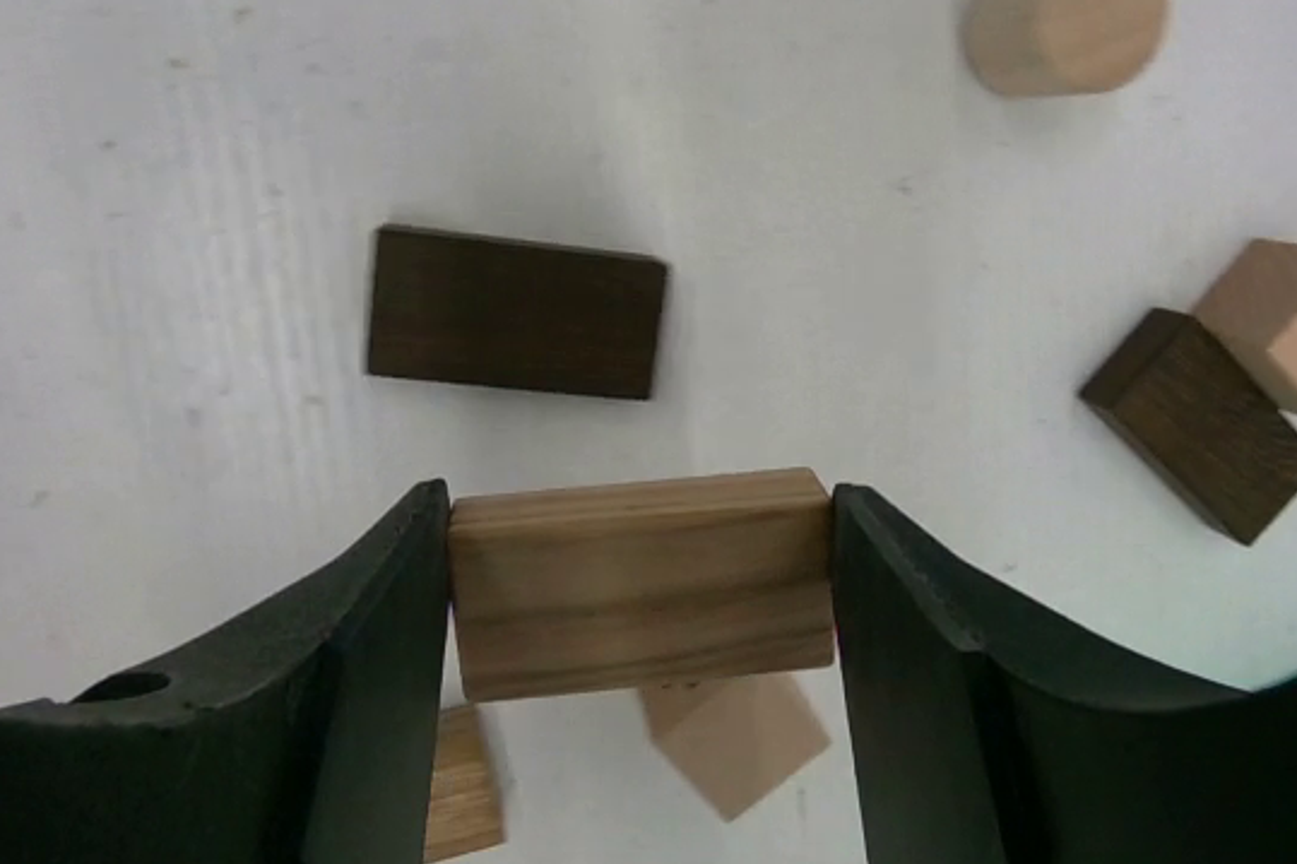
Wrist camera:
**Would the tan cylinder @ x=1064, y=15 have to move rightward in the picture to reach its centre?
Options: no | yes**
no

**Which border of the image, right or left, is nearer to the dark cube @ x=1197, y=427?
Options: left | right**
right

**If the aim is to nudge the tan cylinder @ x=1064, y=15 so it ends up further from the light brown rectangular block @ x=643, y=595, should the gripper contact the tan cylinder @ x=1064, y=15 on its left or right side from the camera's perspective?
Options: left | right**
left

**If the hand sits mid-frame, which side of it, right or left, has less room to spare because of the dark cube @ x=1197, y=427?
Options: left | right**
right

